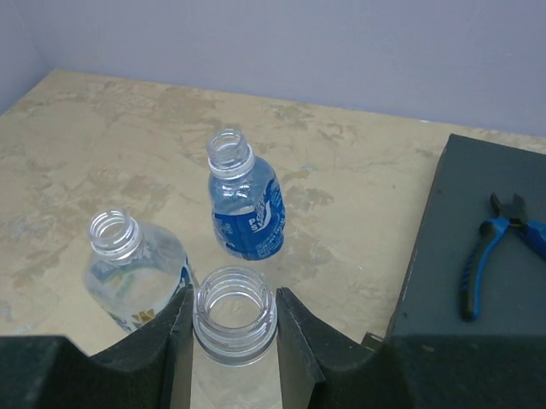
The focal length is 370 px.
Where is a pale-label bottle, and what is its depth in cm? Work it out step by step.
Pixel: (130, 272)
Edge pixels: (93, 297), (164, 228)
Apparent span = sqrt((164 - 93)^2 + (297 - 228)^2) = 99 px
Real span ≈ 6.8 cm
Depth = focal length * real span / apparent span = 370 * 6.8 / 99 = 25.4 cm
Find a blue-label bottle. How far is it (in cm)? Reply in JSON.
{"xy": [246, 209], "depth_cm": 26.1}
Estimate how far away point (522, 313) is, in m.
0.311
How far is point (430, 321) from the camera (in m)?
0.318
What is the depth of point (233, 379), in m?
0.344
